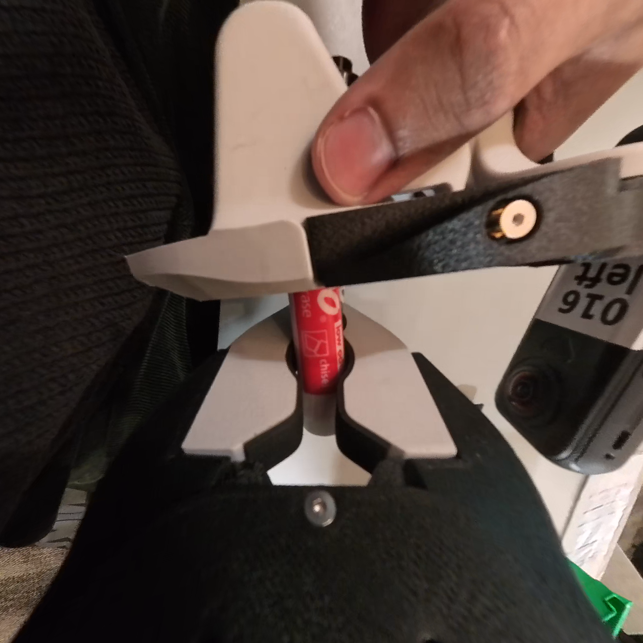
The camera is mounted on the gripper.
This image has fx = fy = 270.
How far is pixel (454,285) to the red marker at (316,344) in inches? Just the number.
7.0
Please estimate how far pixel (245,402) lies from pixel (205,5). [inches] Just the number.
10.0
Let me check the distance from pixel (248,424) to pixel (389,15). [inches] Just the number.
4.6
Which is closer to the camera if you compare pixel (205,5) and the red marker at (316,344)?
red marker at (316,344)
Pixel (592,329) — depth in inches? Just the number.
3.8
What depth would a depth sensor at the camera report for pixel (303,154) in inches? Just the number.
2.4
